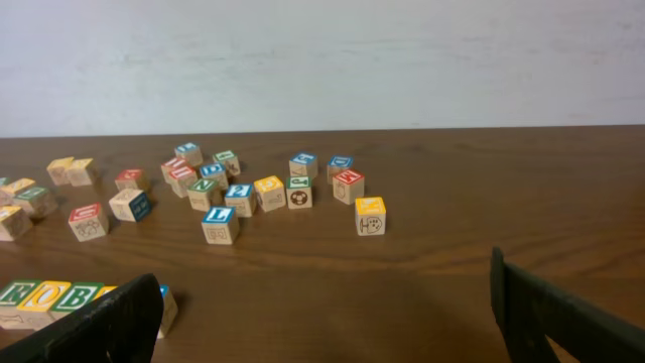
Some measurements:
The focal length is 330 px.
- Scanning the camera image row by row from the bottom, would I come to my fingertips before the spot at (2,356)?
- No
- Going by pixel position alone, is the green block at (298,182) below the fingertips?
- No
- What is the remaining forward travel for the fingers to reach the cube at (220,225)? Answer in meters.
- 0.223 m
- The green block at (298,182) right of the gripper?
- No
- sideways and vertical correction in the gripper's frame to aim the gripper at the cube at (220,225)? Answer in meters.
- Left: 0.107 m and down: 0.116 m
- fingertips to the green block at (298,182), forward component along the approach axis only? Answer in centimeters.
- 29.7 cm
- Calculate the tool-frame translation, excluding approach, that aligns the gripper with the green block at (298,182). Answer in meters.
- Left: 0.028 m and down: 0.100 m
